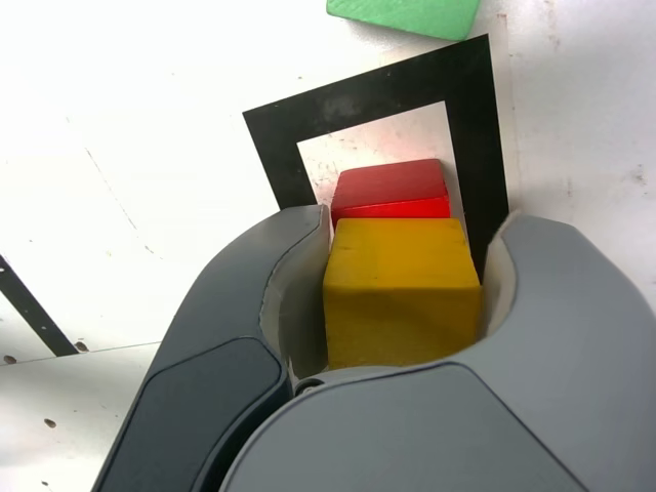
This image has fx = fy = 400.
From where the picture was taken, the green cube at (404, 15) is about 11 cm away.
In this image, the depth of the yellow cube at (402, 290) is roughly 10 cm.
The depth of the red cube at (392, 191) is 14 cm.
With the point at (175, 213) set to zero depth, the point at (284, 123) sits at -3 cm.
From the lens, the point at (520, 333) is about 7 cm away.
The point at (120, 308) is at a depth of 23 cm.
